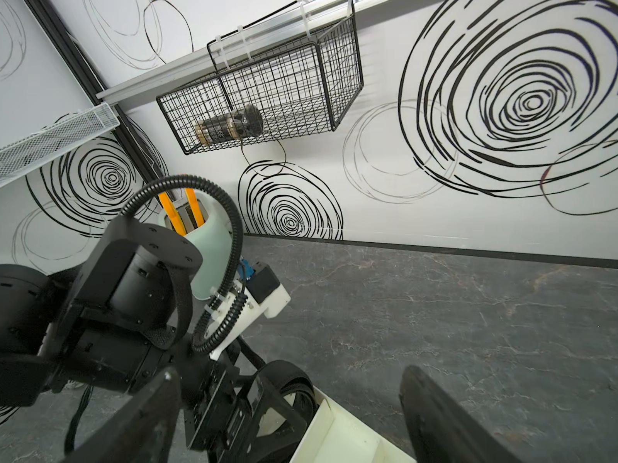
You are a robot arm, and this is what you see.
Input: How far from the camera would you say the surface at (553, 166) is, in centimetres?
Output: Approximately 41 cm.
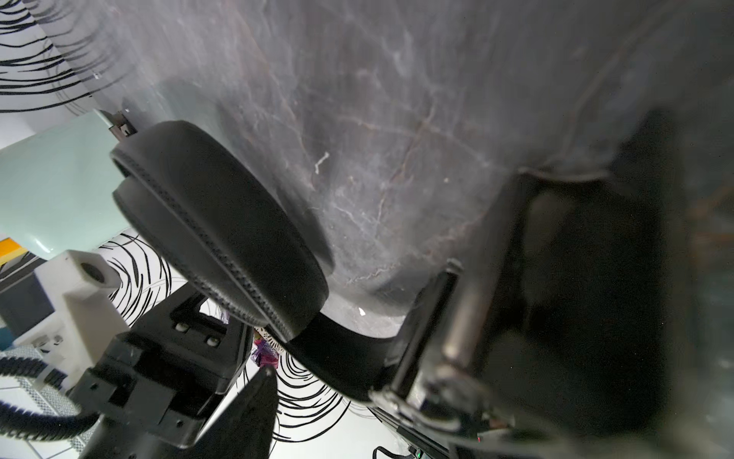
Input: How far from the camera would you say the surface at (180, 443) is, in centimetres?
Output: Approximately 15 cm.
